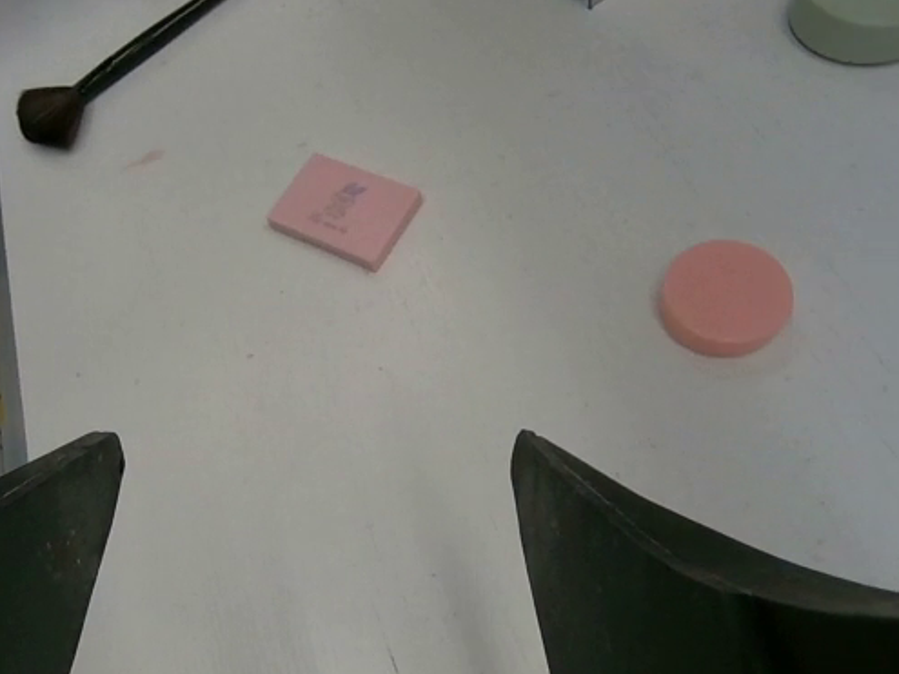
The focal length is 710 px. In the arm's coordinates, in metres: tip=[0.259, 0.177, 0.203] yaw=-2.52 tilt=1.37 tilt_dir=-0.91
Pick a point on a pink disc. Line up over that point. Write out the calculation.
Pink disc: at (725, 297)
Spot straight below the gripper: (411, 604)
Offset right in the image ≈ 0.152 m
Offset up in the image ≈ 0.126 m
Image right, in the arm's axes = (cos(yaw), sin(yaw)) = (cos(-2.52), sin(-2.52)) = (-0.813, -0.582)
Image up, in the arm's axes = (-sin(yaw), cos(yaw)) = (0.582, -0.813)
Move = offset right × image right + offset up × image up = 0.152 × (-0.813, -0.582) + 0.126 × (0.582, -0.813) = (-0.050, -0.191) m
New position = tip + move = (0.259, 0.177) + (-0.050, -0.191) = (0.209, -0.014) m
Length of the move = √((-0.050)² + (-0.191)²) = 0.197 m
Lined up before moving (within 0.02 m)? 0.197 ≥ 0.02, so no
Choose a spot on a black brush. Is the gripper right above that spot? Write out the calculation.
Black brush: at (129, 64)
Spot straight below the gripper: (411, 604)
Offset right in the image ≈ -0.184 m
Offset up in the image ≈ 0.370 m
Image right, in the arm's axes = (cos(yaw), sin(yaw)) = (cos(-2.52), sin(-2.52)) = (-0.813, -0.582)
Image up, in the arm's axes = (-sin(yaw), cos(yaw)) = (0.582, -0.813)
Move = offset right × image right + offset up × image up = -0.184 × (-0.813, -0.582) + 0.370 × (0.582, -0.813) = (0.365, -0.194) m
New position = tip + move = (0.259, 0.177) + (0.365, -0.194) = (0.624, -0.017) m
Length of the move = √(0.365² + (-0.194)²) = 0.413 m
Lined up (within 0.02 m)? 0.413 ≥ 0.02, so no
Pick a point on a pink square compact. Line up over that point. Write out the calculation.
Pink square compact: at (345, 211)
Spot straight below the gripper: (411, 604)
Offset right in the image ≈ -0.027 m
Offset up in the image ≈ 0.210 m
Image right, in the arm's axes = (cos(yaw), sin(yaw)) = (cos(-2.52), sin(-2.52)) = (-0.813, -0.582)
Image up, in the arm's axes = (-sin(yaw), cos(yaw)) = (0.582, -0.813)
Move = offset right × image right + offset up × image up = -0.027 × (-0.813, -0.582) + 0.210 × (0.582, -0.813) = (0.144, -0.155) m
New position = tip + move = (0.259, 0.177) + (0.144, -0.155) = (0.403, 0.022) m
Length of the move = √(0.144² + (-0.155)²) = 0.212 m
Lined up before moving (within 0.02 m)? 0.212 ≥ 0.02, so no
